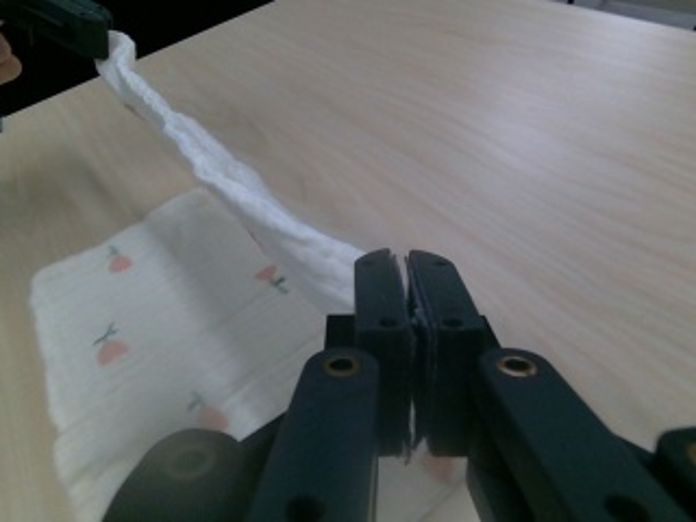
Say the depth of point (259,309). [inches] 10.7 in
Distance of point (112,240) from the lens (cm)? 33.7 cm
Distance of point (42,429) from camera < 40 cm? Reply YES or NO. YES
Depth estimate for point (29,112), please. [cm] 51.3 cm
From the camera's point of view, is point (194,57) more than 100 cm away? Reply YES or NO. NO
